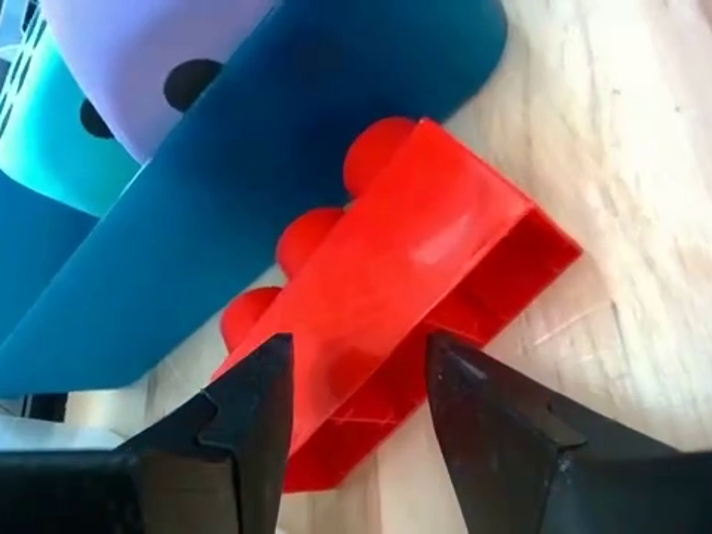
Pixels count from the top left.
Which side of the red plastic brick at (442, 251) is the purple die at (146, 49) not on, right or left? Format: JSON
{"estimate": "right"}
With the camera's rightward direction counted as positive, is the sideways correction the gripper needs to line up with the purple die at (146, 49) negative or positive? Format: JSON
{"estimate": "negative"}
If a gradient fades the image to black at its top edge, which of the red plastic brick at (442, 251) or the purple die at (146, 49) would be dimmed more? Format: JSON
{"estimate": "the purple die"}
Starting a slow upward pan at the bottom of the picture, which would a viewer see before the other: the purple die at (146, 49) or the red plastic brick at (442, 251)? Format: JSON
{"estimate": "the red plastic brick"}
